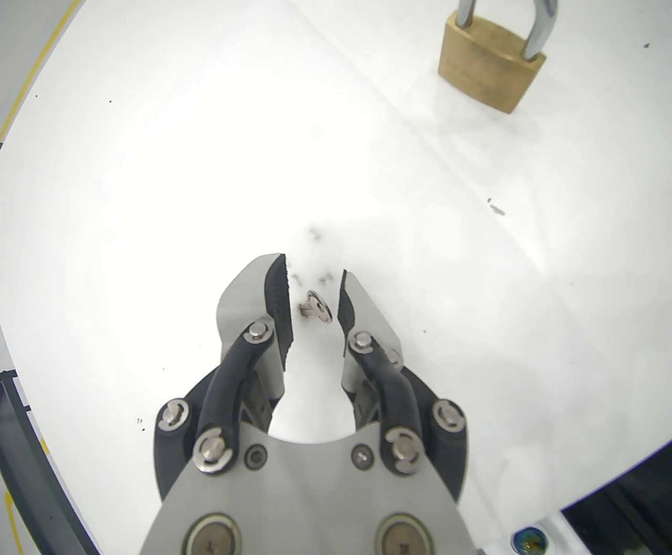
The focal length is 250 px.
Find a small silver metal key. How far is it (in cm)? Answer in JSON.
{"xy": [317, 306], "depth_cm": 14.0}
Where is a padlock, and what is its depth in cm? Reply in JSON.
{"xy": [487, 65], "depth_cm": 10.5}
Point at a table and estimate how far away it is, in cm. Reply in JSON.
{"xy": [132, 156], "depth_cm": 19.7}
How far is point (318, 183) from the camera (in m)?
0.15
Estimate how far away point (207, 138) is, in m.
0.17
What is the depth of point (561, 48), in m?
0.11
